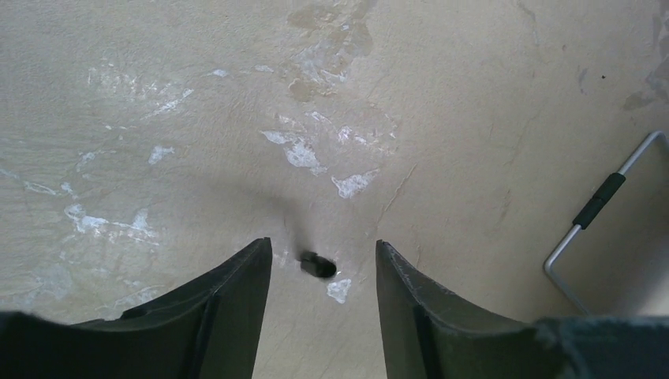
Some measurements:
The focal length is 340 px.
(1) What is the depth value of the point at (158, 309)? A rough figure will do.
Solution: 8 cm
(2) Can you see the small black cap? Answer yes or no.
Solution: yes
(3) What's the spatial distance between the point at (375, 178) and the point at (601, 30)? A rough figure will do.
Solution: 20 cm
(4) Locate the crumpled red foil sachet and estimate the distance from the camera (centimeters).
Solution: This image doesn't seem to have a crumpled red foil sachet in it.
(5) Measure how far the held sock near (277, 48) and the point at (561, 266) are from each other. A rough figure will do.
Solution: I can't see the held sock here.
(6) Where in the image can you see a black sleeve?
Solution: (599, 201)
